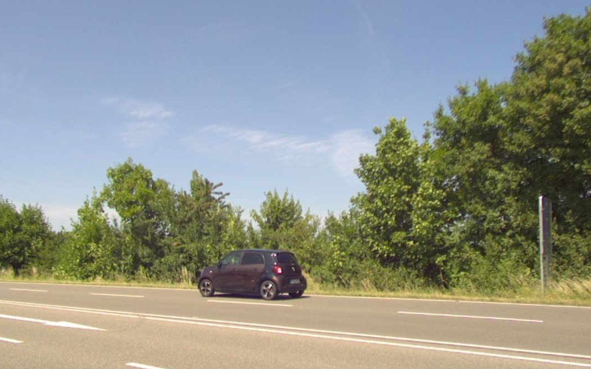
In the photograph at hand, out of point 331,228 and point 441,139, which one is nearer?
point 441,139

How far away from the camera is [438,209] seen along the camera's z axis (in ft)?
75.9

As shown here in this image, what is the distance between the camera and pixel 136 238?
99.8 feet

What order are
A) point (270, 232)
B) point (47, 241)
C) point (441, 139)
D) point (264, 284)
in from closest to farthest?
point (264, 284) → point (441, 139) → point (270, 232) → point (47, 241)

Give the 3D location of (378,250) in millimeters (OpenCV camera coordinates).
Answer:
(3319, 2614, 22834)

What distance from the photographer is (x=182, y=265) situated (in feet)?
92.3

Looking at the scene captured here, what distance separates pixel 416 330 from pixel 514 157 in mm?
13753

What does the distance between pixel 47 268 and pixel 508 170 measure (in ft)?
98.7

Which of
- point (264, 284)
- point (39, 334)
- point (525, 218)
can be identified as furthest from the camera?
point (525, 218)

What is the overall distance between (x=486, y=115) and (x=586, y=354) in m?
14.6

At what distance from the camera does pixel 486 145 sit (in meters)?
21.3

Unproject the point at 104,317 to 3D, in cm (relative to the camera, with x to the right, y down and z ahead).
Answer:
(-451, 304, 1250)

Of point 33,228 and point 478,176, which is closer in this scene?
point 478,176

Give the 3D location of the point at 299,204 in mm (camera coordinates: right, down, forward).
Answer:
(150, 1055, 29080)

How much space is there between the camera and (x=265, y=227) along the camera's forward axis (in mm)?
28800

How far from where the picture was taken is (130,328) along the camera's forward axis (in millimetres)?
10621

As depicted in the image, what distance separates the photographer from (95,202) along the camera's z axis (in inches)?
1252

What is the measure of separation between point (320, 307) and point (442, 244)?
10.7 meters

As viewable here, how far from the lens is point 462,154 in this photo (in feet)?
71.3

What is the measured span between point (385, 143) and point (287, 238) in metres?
6.75

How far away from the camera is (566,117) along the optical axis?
1833 cm

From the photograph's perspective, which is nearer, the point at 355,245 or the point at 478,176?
the point at 478,176

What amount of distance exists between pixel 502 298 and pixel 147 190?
832 inches
